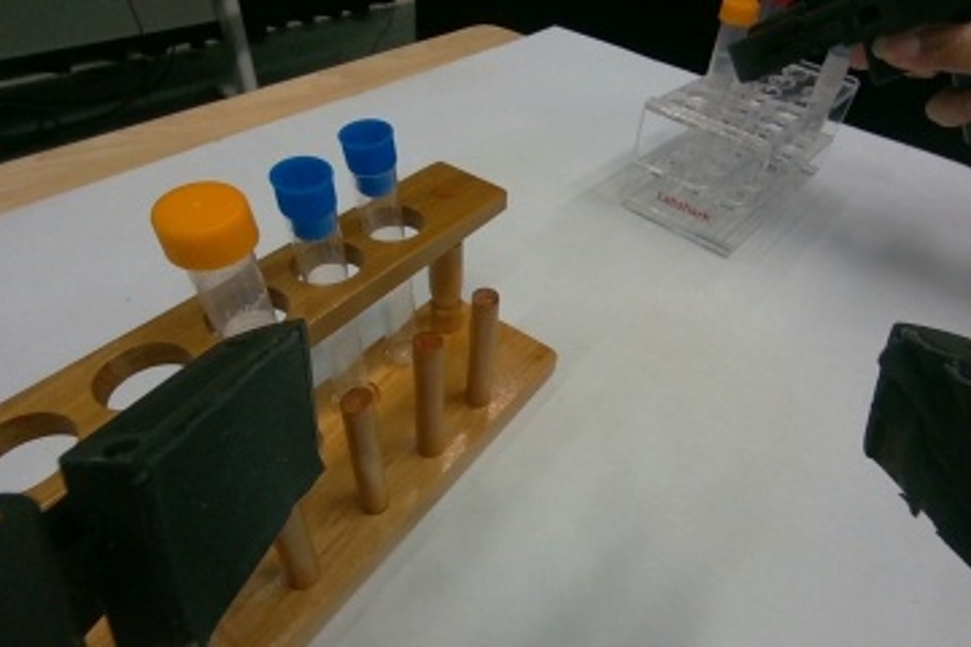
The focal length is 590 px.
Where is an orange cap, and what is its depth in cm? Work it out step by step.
Pixel: (200, 214)
Opposite edges: (190, 183), (218, 267)
Size in pixels = √((218 - 190)² + (267 - 183)²) = 89 px
Actual size ≈ 2.1 cm
Depth = focal length · actual size / size in pixels = 590 · 2.1 / 89 = 13.9 cm
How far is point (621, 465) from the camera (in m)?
0.243
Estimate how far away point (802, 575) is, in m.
0.215
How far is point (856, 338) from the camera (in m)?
0.316
